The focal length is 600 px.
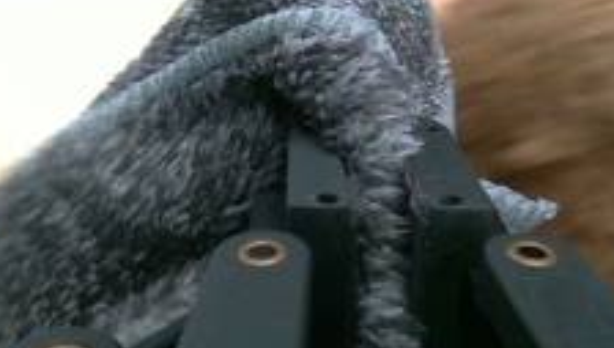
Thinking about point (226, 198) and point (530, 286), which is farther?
point (226, 198)

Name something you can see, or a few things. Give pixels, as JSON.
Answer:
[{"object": "bear", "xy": [582, 102]}]

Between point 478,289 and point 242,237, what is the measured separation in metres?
0.03

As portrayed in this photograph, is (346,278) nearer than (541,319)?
No

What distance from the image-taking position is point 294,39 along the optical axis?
10.5 cm

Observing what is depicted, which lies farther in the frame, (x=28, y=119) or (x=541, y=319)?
(x=28, y=119)

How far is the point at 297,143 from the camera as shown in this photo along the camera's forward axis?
0.332ft

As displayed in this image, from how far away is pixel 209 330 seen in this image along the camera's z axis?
0.206 feet

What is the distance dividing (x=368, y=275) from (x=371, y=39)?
0.04 metres

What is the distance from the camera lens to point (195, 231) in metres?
0.11

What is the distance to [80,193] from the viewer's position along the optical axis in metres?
0.10

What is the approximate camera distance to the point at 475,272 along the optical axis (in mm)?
81

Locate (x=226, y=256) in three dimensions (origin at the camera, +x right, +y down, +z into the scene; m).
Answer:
(-0.010, 0.010, 0.076)

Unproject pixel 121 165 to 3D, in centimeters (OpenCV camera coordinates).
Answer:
(-3.3, -0.1, 10.7)

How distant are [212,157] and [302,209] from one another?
33mm

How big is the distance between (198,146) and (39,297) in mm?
37

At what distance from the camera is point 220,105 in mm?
112

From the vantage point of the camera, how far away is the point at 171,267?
4.25 inches
